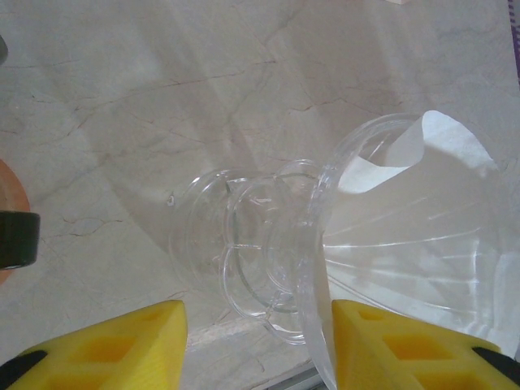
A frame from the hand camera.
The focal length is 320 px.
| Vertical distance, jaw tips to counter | 6 inches. |
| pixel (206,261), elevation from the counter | 0 inches. |
